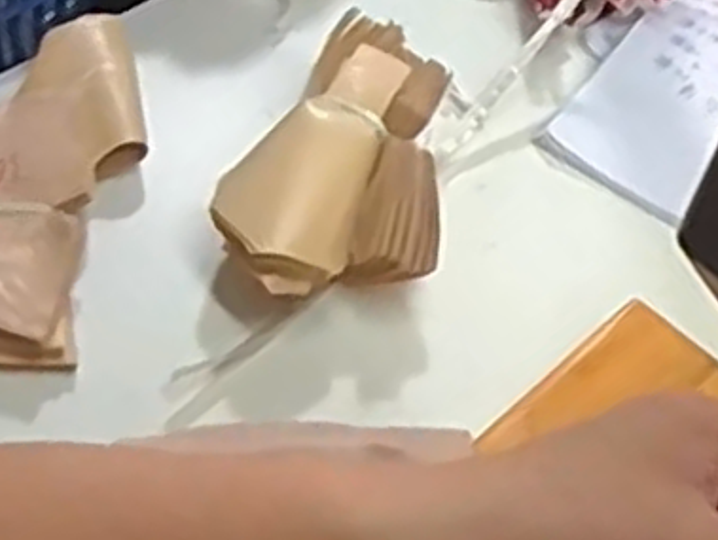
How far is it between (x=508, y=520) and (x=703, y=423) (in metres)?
0.06

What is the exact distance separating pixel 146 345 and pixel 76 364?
3.3 centimetres

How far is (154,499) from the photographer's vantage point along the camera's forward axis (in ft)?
1.08

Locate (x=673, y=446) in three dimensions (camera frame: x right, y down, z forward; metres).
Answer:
(0.076, 0.043, 0.301)

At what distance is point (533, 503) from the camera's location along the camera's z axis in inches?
11.66

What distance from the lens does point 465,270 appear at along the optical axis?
23.08 inches

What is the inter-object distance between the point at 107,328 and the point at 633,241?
0.27 metres

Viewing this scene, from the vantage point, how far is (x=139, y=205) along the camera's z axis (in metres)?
0.58

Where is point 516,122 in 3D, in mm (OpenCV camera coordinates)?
(82, -78, 644)

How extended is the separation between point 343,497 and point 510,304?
27.9 centimetres

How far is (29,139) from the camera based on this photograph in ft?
1.81

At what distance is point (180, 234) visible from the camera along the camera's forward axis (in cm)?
57.5

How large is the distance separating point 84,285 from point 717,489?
0.32 meters

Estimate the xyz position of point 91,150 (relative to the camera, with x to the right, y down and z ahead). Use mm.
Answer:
(-127, -57, 558)

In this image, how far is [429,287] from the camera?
57.0 cm

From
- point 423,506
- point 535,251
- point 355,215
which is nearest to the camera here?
point 423,506

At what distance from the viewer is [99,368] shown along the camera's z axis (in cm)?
51.7

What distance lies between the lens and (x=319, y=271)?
0.52 metres

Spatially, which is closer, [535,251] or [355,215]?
[355,215]

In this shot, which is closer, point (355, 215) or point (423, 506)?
point (423, 506)

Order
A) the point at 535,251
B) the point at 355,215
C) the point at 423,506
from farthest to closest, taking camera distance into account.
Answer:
the point at 535,251, the point at 355,215, the point at 423,506

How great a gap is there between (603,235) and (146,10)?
275mm
